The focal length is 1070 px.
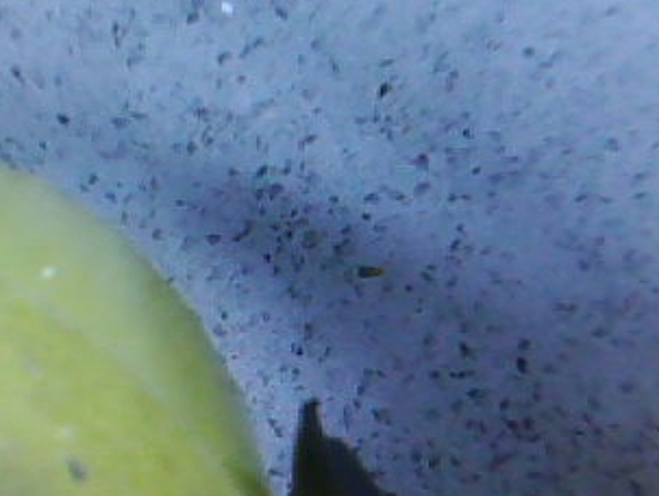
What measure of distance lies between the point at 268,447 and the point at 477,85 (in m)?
0.084

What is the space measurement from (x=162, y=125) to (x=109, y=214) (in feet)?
0.070

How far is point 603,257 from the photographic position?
0.734 ft

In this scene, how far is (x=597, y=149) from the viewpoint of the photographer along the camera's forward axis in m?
0.225

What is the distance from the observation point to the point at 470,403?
0.722 ft

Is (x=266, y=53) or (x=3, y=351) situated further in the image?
(x=266, y=53)

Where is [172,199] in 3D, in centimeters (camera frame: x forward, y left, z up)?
(21.6, 3.2, 1.0)

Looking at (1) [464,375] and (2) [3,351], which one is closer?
(2) [3,351]

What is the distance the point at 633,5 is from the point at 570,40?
1.4 centimetres

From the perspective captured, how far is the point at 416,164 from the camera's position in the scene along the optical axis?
0.221m

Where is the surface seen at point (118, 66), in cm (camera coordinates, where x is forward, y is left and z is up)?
(21.7, 4.3, 3.7)

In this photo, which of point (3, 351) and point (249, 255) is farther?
point (249, 255)

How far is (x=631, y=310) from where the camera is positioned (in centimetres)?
22.4

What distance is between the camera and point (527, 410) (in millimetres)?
221

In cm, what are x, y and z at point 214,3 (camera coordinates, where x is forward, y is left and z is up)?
(21.9, 2.4, 5.0)

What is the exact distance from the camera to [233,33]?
8.63 inches

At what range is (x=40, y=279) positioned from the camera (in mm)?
79

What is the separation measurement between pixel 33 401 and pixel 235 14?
0.521 ft

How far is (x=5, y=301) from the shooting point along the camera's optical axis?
0.237 ft

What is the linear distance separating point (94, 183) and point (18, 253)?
0.449 ft
